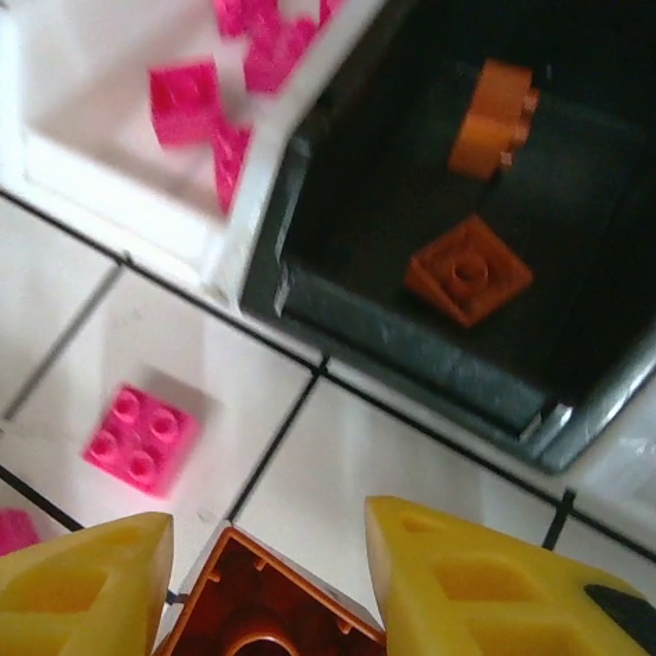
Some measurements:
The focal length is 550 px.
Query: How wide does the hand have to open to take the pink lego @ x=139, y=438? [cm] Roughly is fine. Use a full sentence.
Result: From the image, the width of the pink lego @ x=139, y=438 is estimated at 3 centimetres.
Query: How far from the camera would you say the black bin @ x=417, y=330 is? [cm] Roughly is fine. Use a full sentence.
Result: The distance from the camera to the black bin @ x=417, y=330 is 18 centimetres.
